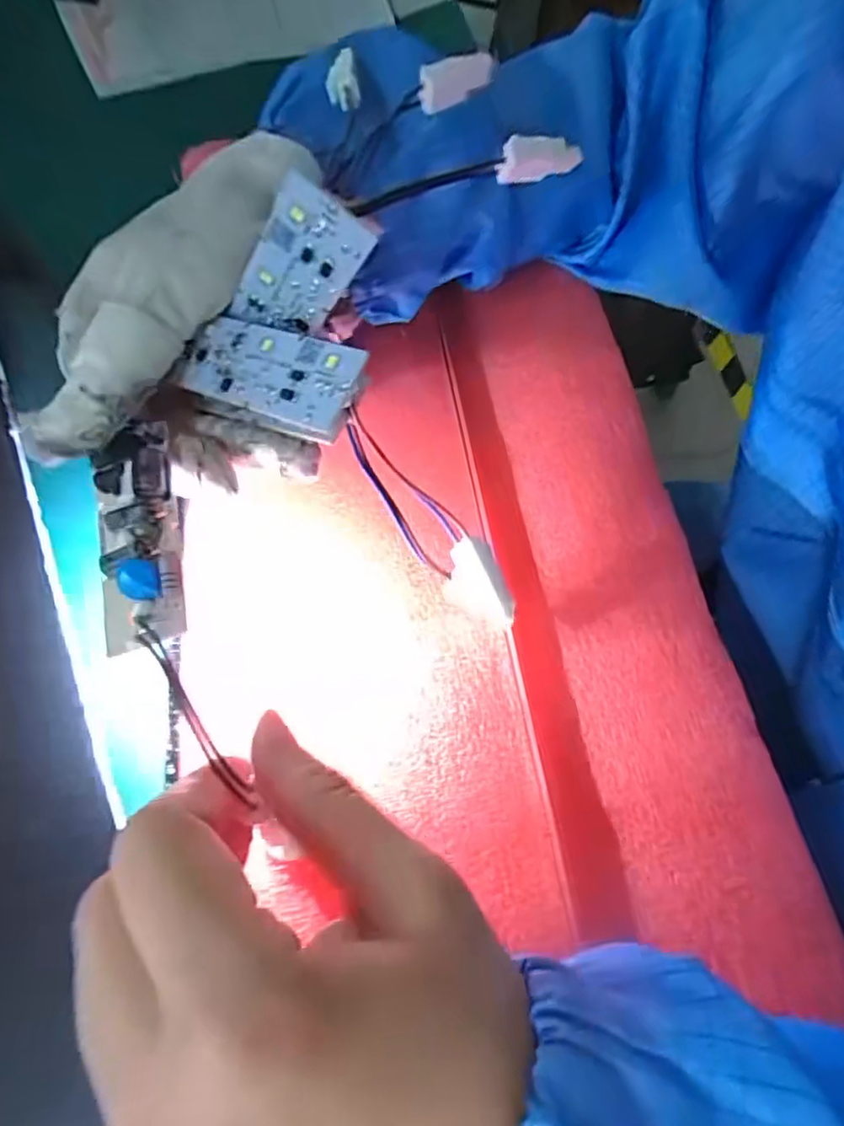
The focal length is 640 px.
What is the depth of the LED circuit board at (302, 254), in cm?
17.2
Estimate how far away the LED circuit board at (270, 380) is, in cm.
17.7
